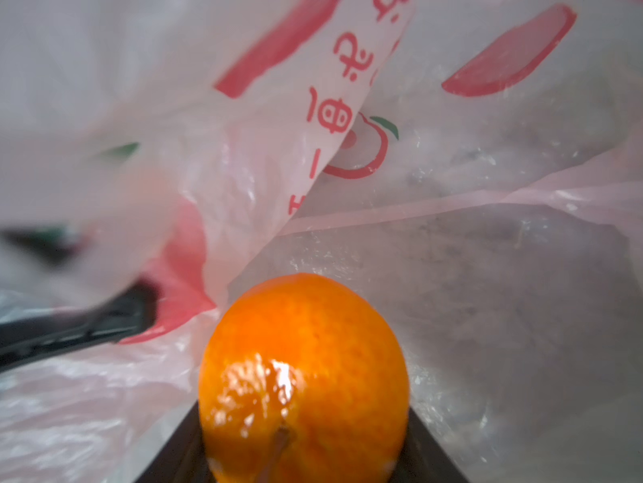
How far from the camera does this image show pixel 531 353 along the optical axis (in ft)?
0.508

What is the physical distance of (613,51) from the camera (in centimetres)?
16.7

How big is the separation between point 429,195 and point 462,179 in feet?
0.069

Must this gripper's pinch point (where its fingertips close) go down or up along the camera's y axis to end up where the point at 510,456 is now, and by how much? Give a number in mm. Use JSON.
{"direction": "down", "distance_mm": 54}

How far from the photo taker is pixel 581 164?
0.163 meters

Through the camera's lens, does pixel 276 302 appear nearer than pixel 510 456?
Yes

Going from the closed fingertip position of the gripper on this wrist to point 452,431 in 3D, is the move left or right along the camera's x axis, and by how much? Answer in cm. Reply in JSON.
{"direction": "right", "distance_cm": 7.9}

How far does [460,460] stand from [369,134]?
190 mm

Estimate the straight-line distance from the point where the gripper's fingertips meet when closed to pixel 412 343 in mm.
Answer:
95

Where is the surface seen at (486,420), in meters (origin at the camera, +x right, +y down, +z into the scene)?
(0.089, 0.090, 0.154)

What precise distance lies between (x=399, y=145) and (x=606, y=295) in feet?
0.436

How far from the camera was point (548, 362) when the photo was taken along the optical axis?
153 mm

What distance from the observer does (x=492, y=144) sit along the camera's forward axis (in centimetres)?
17.5

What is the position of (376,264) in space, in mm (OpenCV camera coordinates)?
(35, 14, 179)

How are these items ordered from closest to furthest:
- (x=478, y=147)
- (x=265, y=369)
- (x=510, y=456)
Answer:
(x=265, y=369) → (x=510, y=456) → (x=478, y=147)

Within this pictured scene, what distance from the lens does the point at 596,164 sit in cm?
16.1

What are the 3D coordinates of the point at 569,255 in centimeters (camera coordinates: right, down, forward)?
(13.4, 0.7, 15.8)

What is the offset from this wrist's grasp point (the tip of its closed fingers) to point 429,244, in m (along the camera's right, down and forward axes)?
(0.074, -0.049, 0.079)

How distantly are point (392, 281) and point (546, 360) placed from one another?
0.085 metres

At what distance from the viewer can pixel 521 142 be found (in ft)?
0.562

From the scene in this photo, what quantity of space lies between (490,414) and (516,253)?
8.4 cm

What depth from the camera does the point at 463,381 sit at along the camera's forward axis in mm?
160

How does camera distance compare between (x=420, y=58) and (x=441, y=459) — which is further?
(x=420, y=58)

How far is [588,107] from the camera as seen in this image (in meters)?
0.166

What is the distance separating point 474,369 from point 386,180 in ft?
0.381

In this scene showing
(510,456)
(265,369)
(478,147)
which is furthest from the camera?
(478,147)

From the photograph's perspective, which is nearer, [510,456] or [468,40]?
[510,456]
